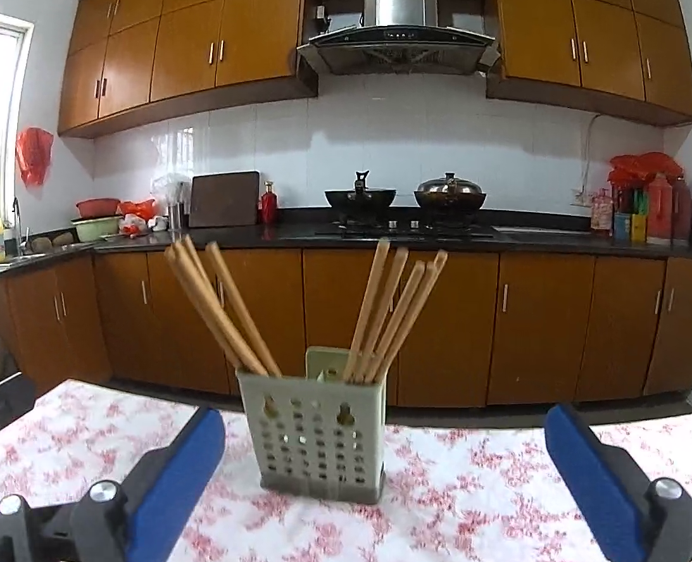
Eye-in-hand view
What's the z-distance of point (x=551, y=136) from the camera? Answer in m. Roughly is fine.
~1.73 m
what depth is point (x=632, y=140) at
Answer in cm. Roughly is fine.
~163 cm
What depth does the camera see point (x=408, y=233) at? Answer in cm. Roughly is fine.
~149 cm
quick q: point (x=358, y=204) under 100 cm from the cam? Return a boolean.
false
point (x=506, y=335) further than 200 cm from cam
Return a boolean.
false
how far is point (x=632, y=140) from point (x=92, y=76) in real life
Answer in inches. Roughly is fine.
~122 in
